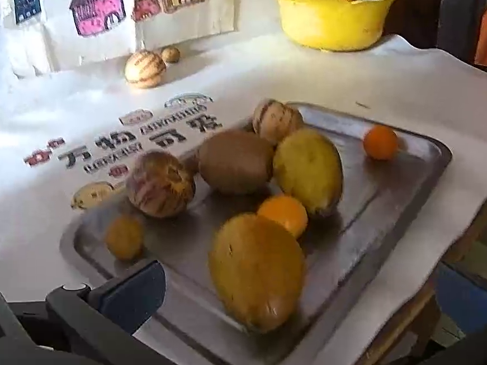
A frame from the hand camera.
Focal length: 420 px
> When rendering a z-buffer whose values increase with distance from the camera, which has the smaller value, the striped fruit located at (144, 68) or the kiwi?
the kiwi
> Camera's view: is leftward or rightward the way to push the striped fruit located at (144, 68) so it ends up touching the kiwi?
rightward
> If you slide a sheet of paper down over the printed photo from its top edge, which of the striped fruit located at (144, 68) or the kiwi gets hidden first?
the striped fruit
> Sliding a ruler held flat across the picture from its top edge downward, which of the striped fruit located at (144, 68) or the kiwi does the ruler reach first?
the striped fruit
> If this image were projected onto a thin screen and watched from behind the screen, would the striped fruit located at (144, 68) appear to the right or left of the kiwi?
right
> Which side of the frame should the arm head for if it wants to touch the striped melon: right or left?
left
